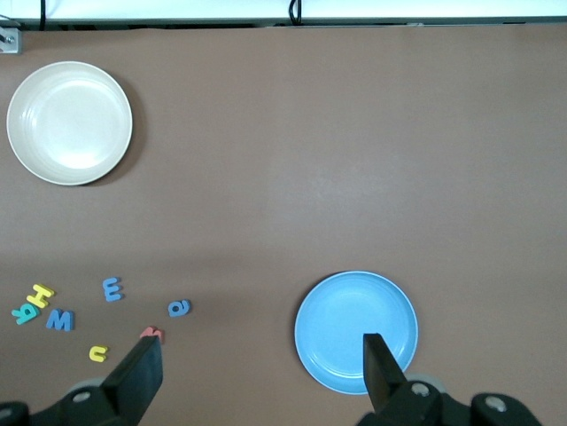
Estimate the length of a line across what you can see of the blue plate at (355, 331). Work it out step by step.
True size ≈ 19.9 cm
Edges: (301, 362), (408, 299)
Size in the image = √((408 - 301)² + (362 - 299)²) = 124 px
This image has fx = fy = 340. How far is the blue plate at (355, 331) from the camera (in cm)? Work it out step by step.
Distance = focal length × true size / size in the image = 340 × 19.9 / 124 = 54.6 cm
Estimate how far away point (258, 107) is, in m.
0.575
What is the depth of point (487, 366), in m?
0.571
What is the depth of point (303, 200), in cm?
57.3
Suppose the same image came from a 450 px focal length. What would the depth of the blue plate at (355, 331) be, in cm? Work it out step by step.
Distance = focal length × true size / size in the image = 450 × 19.9 / 124 = 72.2 cm
